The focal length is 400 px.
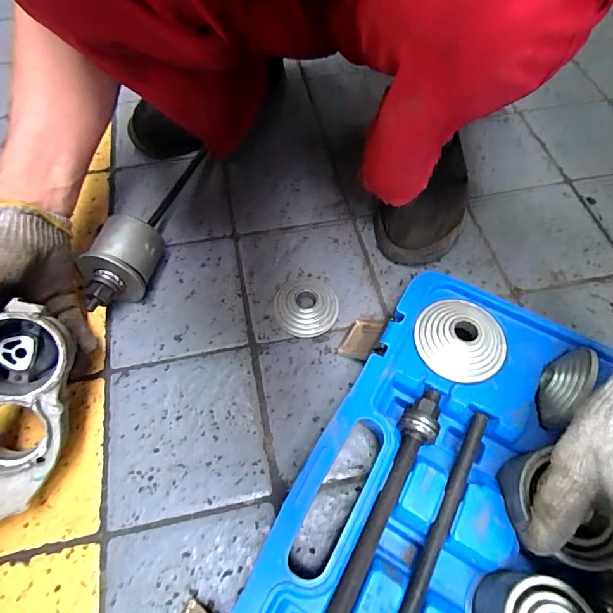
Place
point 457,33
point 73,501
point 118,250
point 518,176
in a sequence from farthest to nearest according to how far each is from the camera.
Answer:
point 518,176
point 118,250
point 73,501
point 457,33

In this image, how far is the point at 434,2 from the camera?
168 mm

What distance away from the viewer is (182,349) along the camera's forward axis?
44.2cm

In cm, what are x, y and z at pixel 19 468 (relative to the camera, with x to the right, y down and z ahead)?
(-23.7, 13.4, 33.4)

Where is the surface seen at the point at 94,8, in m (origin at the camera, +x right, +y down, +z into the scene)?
(-0.130, -0.182, 0.247)

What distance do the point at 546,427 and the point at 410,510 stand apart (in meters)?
0.155

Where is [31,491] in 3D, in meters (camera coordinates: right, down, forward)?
(-0.232, 0.157, 0.342)

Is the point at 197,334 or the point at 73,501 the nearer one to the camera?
the point at 73,501

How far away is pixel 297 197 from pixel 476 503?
0.406 meters

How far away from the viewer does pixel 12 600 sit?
13.07 inches

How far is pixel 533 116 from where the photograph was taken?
2.054 ft

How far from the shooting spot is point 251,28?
0.358 metres

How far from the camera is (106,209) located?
53.5cm

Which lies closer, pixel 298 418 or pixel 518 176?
pixel 298 418

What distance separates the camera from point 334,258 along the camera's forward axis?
50.1cm

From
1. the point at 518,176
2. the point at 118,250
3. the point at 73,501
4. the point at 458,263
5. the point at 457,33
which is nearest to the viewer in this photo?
the point at 457,33

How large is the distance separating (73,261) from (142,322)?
93 mm

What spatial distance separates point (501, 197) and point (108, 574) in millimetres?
612

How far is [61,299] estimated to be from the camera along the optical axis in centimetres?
41.5

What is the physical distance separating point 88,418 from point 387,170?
376mm

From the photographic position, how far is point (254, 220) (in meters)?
0.521

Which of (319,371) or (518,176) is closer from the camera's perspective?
(319,371)

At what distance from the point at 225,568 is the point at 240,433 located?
0.112 m
